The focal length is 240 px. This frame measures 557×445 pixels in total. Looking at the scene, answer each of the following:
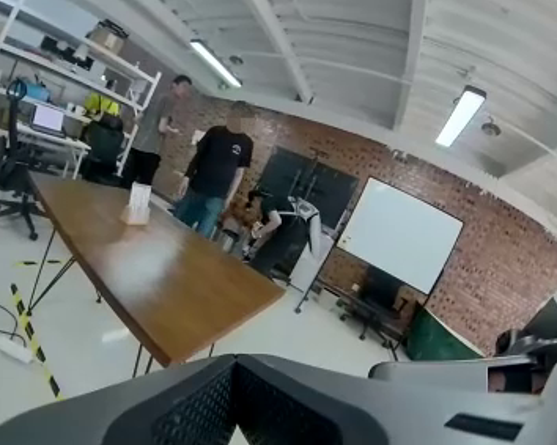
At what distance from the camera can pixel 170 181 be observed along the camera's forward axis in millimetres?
4537

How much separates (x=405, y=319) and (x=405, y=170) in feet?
6.886

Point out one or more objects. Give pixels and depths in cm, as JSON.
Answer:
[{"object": "holder", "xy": [139, 203], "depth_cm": 74.2}]

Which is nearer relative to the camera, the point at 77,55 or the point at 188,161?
the point at 77,55

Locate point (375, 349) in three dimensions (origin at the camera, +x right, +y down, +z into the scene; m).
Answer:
(1.161, 1.457, 2.531)

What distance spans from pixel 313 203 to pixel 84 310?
2.609m

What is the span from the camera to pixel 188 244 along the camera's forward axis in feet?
2.713

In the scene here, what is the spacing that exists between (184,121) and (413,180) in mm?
4410

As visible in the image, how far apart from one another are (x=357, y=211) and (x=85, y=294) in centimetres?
264.1

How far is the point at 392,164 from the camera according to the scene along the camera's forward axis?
3.413 meters

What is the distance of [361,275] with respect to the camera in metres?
3.450

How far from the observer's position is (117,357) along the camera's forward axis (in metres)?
0.897

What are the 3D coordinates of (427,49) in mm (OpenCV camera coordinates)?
(1451, -1612, 1846)

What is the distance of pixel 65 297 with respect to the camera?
1.011 metres

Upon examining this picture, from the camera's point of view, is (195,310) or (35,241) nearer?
(195,310)

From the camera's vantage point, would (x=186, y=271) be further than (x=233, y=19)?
No

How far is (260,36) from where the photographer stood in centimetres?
270.0

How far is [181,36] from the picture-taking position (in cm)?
282.8
